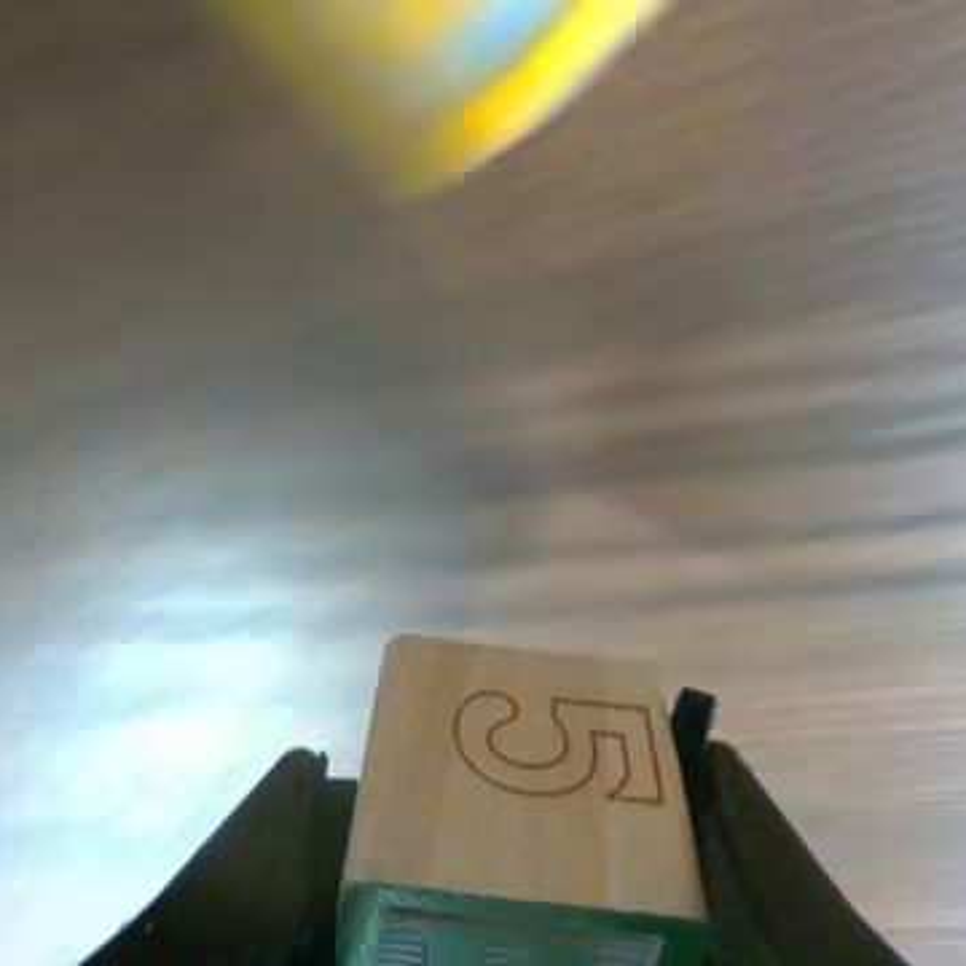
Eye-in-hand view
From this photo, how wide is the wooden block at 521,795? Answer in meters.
0.026 meters.
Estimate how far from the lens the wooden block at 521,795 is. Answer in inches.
2.7 inches.
